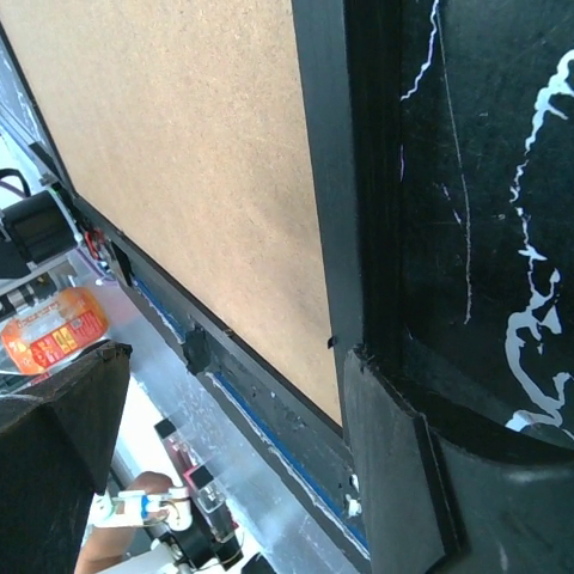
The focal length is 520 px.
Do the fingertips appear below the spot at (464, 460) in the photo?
no
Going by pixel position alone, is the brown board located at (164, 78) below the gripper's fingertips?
no
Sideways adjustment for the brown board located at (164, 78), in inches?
0.9 in left
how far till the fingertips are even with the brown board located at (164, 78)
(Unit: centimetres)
about 9.1 cm
